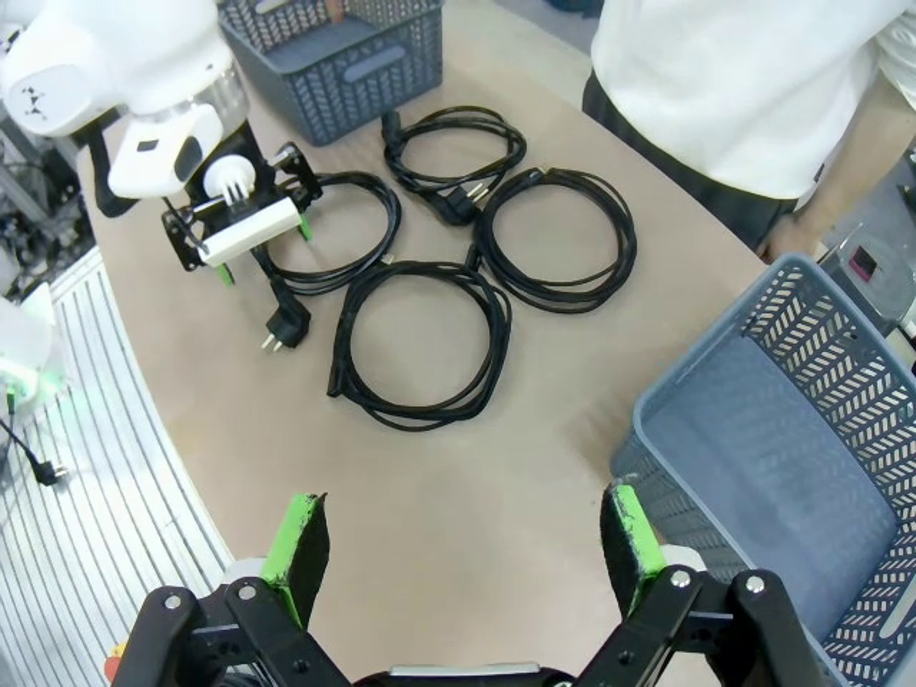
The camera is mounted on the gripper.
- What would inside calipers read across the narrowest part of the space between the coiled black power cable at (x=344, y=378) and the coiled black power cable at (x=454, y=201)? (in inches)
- about 1.8 inches
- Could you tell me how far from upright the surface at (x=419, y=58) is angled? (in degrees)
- about 3°
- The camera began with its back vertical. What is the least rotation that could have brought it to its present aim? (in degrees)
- about 65°
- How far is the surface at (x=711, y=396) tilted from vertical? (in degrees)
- about 90°
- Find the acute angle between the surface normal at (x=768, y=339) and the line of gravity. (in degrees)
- about 87°
